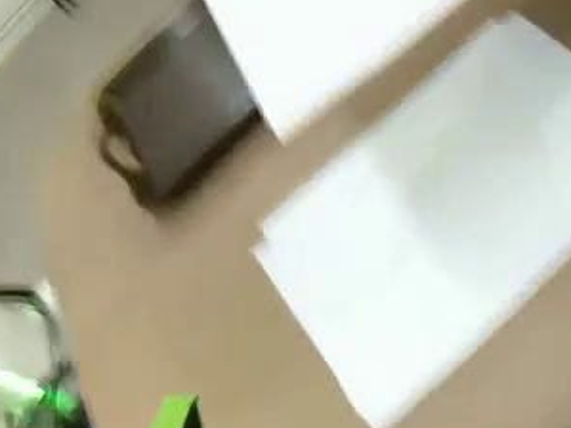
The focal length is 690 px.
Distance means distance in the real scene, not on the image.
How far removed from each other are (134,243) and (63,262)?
129mm

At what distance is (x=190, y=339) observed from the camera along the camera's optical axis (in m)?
0.601

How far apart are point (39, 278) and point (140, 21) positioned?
1.333m

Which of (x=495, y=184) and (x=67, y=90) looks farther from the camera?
(x=67, y=90)

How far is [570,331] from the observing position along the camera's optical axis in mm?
401

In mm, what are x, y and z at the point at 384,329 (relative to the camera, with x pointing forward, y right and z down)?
(486, 70, 83)

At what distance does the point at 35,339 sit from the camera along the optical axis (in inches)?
36.44

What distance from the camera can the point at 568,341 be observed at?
1.307 feet

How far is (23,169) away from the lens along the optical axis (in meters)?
3.195

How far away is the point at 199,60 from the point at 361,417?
0.509 metres

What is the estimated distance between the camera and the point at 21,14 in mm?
4234

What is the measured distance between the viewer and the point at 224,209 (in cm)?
66.0

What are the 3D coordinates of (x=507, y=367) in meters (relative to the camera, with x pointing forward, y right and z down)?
(0.415, 0.139, 0.099)

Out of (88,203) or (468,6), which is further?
(88,203)

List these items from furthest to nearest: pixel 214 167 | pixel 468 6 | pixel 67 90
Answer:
pixel 67 90 → pixel 214 167 → pixel 468 6

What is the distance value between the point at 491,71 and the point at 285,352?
284mm

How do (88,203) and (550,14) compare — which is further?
(88,203)

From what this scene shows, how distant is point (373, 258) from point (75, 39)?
3.489 meters

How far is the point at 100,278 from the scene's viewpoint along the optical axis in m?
0.731

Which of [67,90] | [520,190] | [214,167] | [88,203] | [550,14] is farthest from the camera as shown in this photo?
[67,90]

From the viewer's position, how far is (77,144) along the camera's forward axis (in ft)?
3.022

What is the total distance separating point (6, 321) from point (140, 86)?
0.366 m

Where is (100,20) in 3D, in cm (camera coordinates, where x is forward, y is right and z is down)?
(355.5, -102.4, -103.1)
